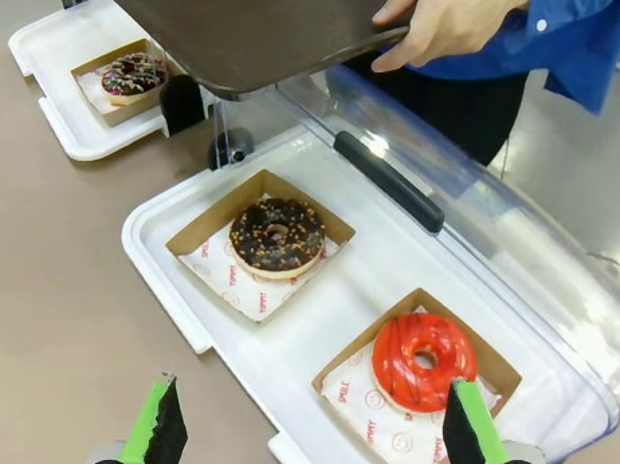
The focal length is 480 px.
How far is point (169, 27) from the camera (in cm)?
38.9
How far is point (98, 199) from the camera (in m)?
0.54
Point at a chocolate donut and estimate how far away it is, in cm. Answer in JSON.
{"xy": [278, 235], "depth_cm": 47.7}
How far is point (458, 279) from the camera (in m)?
0.49
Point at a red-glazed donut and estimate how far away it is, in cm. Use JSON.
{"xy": [418, 388], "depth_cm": 38.6}
